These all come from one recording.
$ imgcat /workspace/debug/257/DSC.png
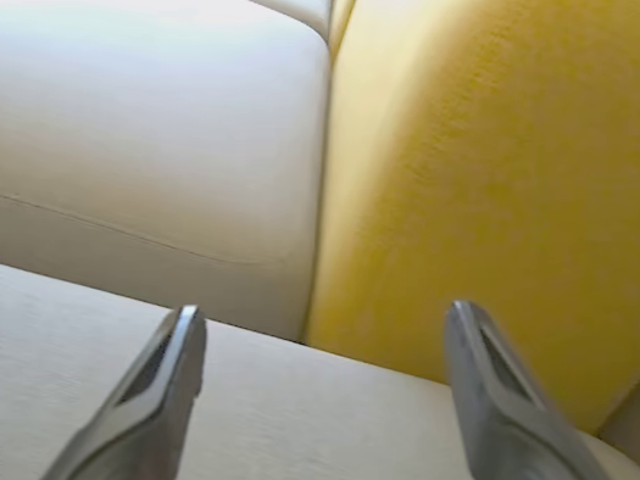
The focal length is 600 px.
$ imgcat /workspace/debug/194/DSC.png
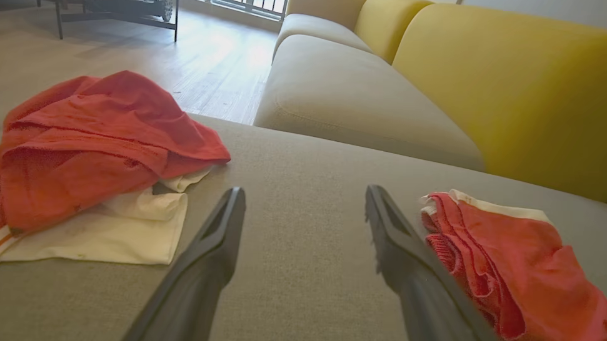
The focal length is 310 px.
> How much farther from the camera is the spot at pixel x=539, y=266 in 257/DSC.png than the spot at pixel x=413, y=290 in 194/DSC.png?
41.5 cm
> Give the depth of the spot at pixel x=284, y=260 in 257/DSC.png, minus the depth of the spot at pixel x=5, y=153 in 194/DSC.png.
39.4 cm
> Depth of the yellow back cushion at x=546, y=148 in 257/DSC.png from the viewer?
44.6 cm
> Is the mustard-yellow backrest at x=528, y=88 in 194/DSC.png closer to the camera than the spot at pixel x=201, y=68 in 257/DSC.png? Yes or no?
yes
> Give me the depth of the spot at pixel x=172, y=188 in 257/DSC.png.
60.5 cm
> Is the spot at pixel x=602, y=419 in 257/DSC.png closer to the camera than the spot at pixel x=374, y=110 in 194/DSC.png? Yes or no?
yes
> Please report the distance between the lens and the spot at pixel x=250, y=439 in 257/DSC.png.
34.5 cm
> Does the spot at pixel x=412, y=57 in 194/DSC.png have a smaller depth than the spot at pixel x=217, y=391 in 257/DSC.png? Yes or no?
no
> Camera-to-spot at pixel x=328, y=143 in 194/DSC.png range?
47.1 cm
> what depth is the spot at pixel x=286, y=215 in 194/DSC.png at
30.5 cm
